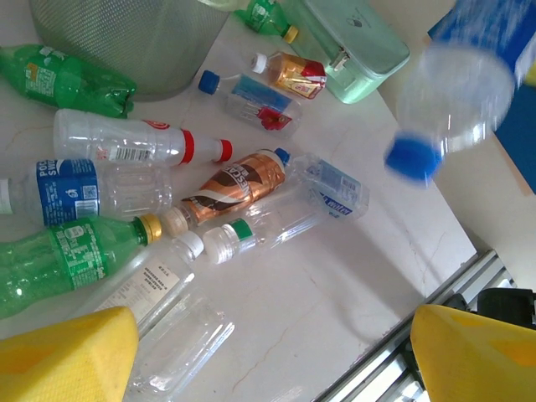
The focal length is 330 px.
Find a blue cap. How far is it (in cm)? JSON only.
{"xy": [209, 81], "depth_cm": 47.2}
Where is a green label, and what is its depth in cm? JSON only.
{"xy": [80, 250], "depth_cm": 27.8}
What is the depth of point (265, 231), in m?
0.401
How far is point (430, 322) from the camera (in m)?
0.083
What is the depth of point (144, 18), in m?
0.322
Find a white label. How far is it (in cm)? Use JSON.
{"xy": [140, 293], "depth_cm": 28.9}
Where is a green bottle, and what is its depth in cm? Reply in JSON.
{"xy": [47, 75], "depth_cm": 33.7}
